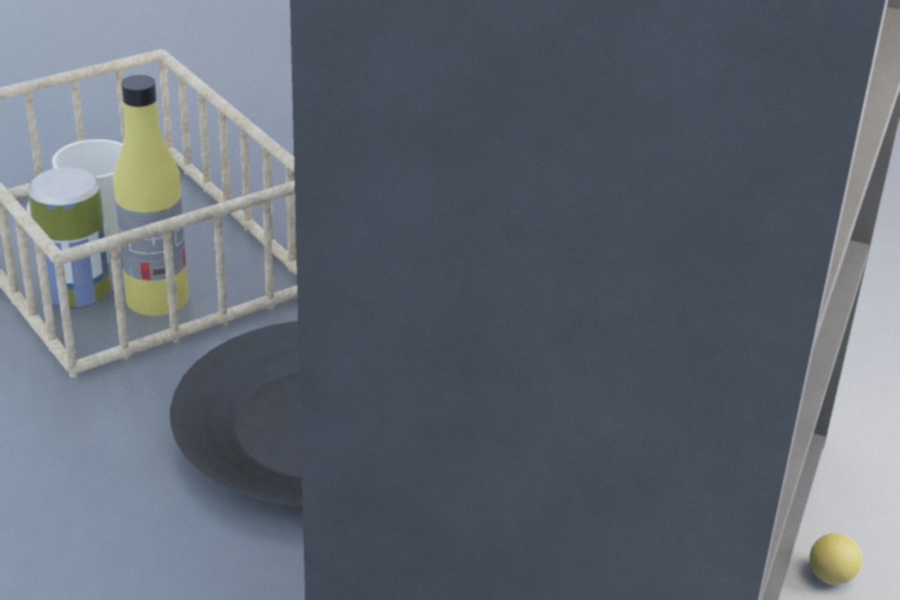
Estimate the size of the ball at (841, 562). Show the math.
Real size ~ 3.8 cm
Opposite edges: (814, 544), (857, 573)
Apparent size = sqrt((857 - 814)**2 + (573 - 544)**2) = 52 px
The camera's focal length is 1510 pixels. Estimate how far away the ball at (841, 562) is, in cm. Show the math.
Depth = focal length * real size / apparent size = 1510 * 3.8 / 52 = 110.3 cm
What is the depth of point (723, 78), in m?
0.68
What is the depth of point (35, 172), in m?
1.65
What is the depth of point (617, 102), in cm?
70.5
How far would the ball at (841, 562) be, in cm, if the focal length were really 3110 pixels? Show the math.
Depth = focal length * real size / apparent size = 3110 * 3.8 / 52 = 227.3 cm
